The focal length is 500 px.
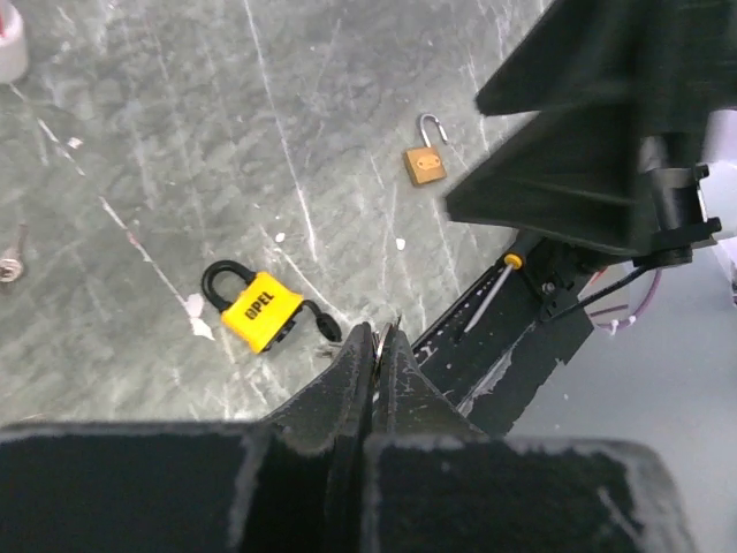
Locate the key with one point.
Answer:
(385, 335)

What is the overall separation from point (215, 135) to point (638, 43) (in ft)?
1.000

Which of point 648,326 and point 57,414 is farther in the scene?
point 648,326

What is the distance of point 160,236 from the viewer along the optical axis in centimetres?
34.2

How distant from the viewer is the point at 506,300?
18.62 inches

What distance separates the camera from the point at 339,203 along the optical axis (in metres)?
0.411

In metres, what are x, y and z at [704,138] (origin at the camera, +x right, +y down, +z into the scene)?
(0.115, -0.047, 0.162)

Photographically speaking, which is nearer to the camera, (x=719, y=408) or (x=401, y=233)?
(x=401, y=233)

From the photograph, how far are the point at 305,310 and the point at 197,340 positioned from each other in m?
0.080

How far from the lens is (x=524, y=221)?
19.8 cm

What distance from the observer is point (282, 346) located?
0.366m

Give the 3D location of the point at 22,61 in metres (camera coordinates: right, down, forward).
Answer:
(-0.201, -0.125, 0.303)

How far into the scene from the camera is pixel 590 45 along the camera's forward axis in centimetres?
14.1

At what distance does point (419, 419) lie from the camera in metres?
0.080

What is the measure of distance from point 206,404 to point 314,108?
247 millimetres

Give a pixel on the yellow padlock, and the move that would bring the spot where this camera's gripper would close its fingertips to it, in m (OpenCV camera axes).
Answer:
(255,311), offset (-0.079, 0.005, 0.185)

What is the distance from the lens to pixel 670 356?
23.06 inches

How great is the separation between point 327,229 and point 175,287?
0.122 metres

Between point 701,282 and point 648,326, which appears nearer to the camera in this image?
point 648,326
